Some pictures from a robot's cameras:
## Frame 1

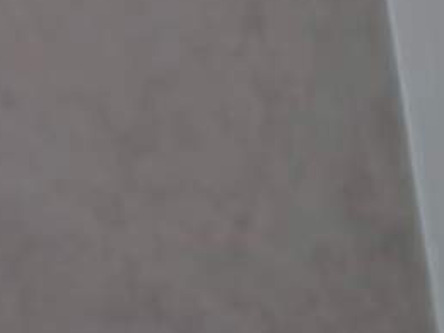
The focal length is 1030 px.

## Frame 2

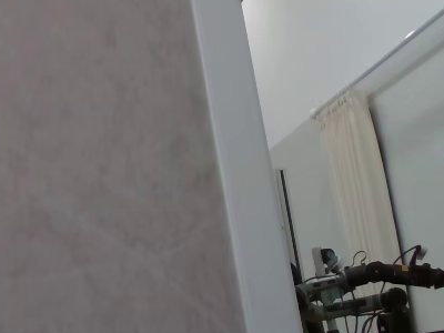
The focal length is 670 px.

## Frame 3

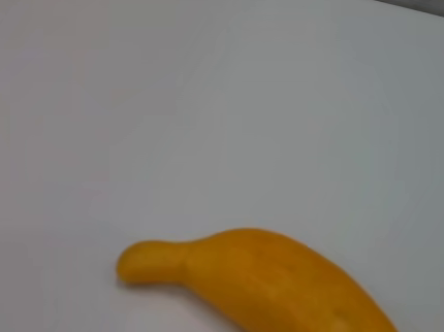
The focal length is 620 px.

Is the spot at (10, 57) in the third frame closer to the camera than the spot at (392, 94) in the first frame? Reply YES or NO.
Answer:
YES
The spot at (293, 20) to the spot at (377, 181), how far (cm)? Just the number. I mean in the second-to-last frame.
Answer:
111.2
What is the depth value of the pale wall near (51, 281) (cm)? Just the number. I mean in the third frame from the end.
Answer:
64.0
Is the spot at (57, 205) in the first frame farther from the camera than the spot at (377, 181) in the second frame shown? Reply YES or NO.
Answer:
NO
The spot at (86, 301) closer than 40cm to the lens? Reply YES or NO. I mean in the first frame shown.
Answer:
NO
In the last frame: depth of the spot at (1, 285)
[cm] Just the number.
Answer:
27.8
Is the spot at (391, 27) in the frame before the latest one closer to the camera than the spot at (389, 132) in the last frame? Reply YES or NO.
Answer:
NO
